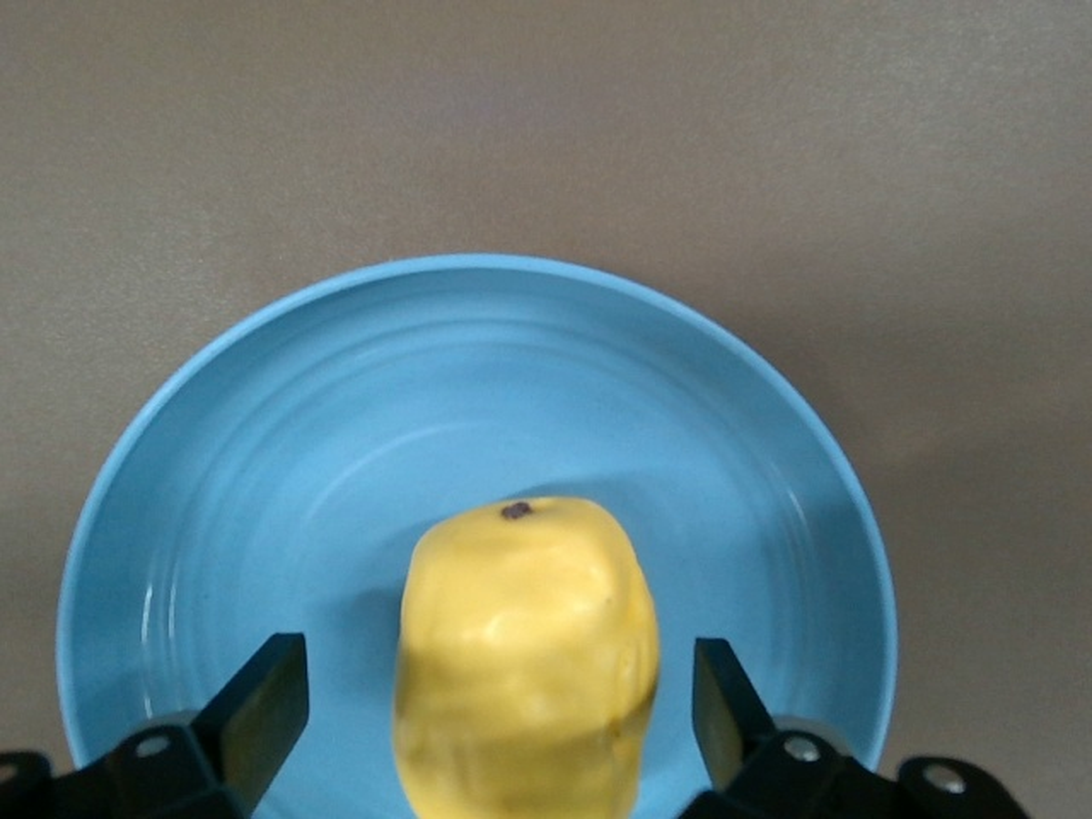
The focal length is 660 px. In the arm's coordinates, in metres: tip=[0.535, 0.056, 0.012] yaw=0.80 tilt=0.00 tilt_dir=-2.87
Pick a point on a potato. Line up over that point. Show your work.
Potato: pixel (528, 657)
Going straight down, the gripper lands at: (506, 652)
Offset right in the picture ≈ 0.006 m
Offset up in the picture ≈ 0.013 m
Picture right, in the arm's axes = (cos(yaw), sin(yaw)) = (cos(0.80), sin(0.80)) = (0.697, 0.717)
Picture up, in the arm's axes = (-sin(yaw), cos(yaw)) = (-0.717, 0.697)
Move = offset right · picture right + offset up · picture up = 0.006 · (0.697, 0.717) + 0.013 · (-0.717, 0.697) = (-0.005, 0.013) m
Goal = tip + move = (0.535, 0.056) + (-0.005, 0.013) = (0.530, 0.069) m
Length of the move = √((-0.005)² + 0.013²) = 0.014 m
Lined up before moving (within 0.02 m)? 0.014 < 0.02, so yes
